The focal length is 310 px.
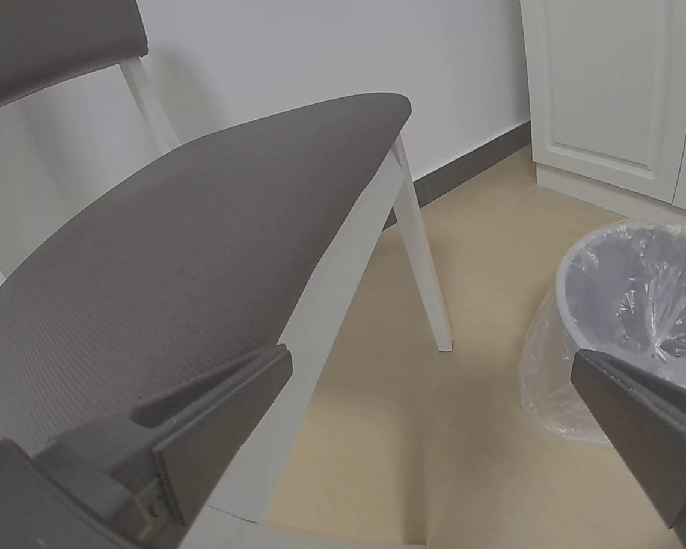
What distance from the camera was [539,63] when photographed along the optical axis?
51.1 centimetres

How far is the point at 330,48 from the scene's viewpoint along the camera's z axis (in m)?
0.571

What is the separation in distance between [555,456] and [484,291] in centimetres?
33.7

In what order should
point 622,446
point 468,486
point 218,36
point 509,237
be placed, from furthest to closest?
point 509,237 → point 218,36 → point 468,486 → point 622,446

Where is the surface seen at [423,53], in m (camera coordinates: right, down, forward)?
(0.181, -0.557, 0.640)

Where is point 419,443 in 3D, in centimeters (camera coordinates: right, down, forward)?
(10.2, 26.0, 44.9)

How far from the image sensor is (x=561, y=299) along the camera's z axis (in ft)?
0.855

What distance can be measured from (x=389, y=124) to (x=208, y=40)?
51.6 cm

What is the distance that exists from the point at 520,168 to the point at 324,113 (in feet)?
2.848

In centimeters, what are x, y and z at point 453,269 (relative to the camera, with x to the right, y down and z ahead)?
(24.5, -0.5, 67.3)

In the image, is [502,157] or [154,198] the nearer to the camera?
[154,198]

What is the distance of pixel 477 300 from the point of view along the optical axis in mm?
589

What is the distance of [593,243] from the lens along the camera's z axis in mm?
285

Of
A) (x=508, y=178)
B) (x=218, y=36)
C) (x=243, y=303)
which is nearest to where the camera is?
(x=243, y=303)

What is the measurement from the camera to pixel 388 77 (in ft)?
2.129

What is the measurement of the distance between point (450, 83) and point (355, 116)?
2.229 ft

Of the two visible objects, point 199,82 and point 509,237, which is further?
point 509,237

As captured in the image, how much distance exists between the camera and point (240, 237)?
0.454ft

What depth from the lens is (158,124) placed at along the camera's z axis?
0.442 metres

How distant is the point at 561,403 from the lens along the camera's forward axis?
0.253 meters

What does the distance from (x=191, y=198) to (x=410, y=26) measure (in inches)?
28.35

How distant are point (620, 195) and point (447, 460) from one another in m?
0.684

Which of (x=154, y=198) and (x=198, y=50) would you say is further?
(x=198, y=50)
